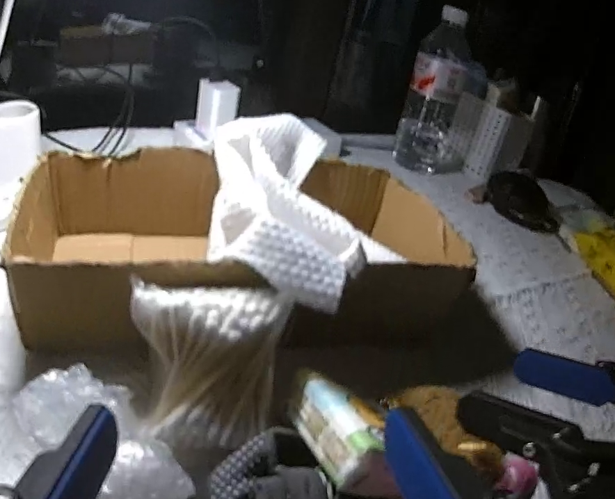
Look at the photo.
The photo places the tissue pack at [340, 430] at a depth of 15.4 centimeters.
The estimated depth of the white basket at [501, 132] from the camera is 54.1 centimeters.
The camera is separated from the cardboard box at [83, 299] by 17.1 centimeters.
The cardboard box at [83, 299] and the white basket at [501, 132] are 55.9 centimeters apart.
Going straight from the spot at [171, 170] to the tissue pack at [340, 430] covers 20.7 centimeters.
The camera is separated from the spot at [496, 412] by 14.7 centimeters.
